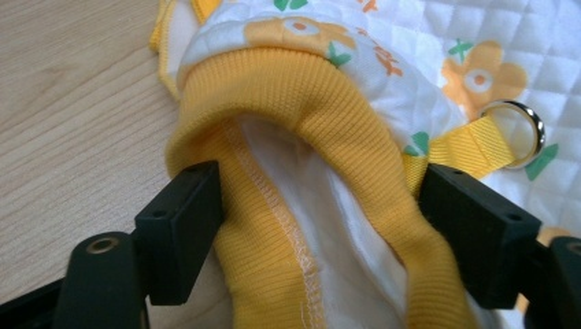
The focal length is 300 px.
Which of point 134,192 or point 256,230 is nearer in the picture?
point 256,230

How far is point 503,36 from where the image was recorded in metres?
0.103

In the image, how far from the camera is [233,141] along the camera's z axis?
0.085 m

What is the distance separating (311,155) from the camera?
0.077 meters

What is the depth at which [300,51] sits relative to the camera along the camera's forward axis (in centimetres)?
7.2

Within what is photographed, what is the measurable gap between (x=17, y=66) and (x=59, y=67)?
1.6cm

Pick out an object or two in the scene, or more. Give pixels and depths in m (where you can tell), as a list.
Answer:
- yellow ribbed cuff (302, 103): 0.069 m
- metal ring (521, 129)

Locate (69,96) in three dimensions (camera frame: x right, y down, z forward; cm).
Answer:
(-8.8, -2.7, 11.7)

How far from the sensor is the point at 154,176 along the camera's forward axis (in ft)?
0.354

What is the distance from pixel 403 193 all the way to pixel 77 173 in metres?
0.110

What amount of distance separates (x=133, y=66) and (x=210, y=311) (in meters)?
0.100

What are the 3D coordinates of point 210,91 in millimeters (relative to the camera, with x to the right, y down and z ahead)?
(-20, -19, 75)

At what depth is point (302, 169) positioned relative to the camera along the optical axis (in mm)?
82

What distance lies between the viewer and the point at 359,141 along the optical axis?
7.1 centimetres

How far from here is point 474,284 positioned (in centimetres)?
6.8

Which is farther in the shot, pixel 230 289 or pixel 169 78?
pixel 169 78

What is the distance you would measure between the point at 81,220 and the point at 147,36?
80mm

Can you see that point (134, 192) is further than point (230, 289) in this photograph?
Yes
